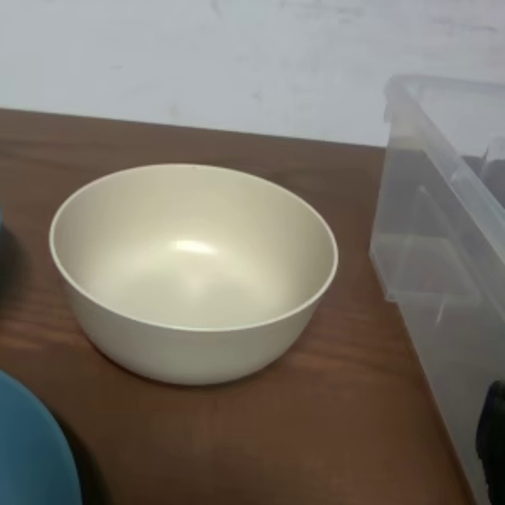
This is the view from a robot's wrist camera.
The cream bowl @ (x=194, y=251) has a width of 6 inches.
